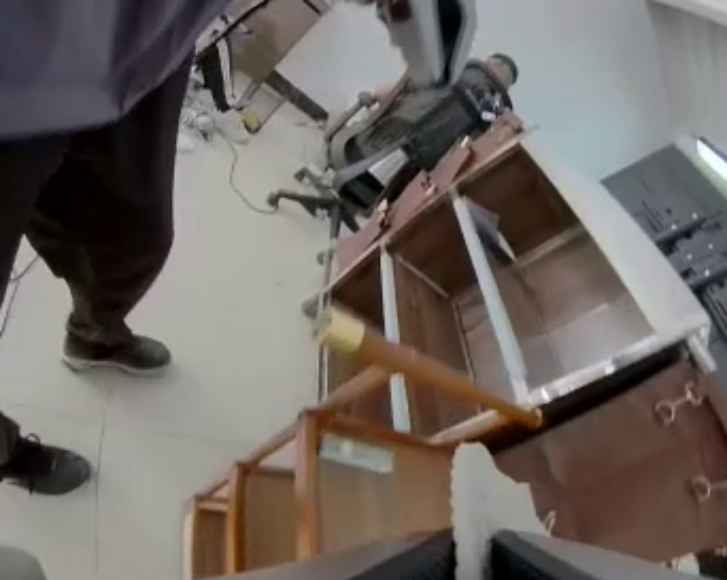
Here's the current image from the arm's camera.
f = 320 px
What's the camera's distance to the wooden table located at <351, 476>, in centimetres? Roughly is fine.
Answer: 32 cm
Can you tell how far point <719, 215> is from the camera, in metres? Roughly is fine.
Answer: 0.75 m
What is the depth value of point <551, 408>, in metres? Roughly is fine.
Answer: 0.41 m
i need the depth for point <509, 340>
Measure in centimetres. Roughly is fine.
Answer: 56 cm
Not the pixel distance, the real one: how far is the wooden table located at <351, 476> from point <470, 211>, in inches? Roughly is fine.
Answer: 28 in
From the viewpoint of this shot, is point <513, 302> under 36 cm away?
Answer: no
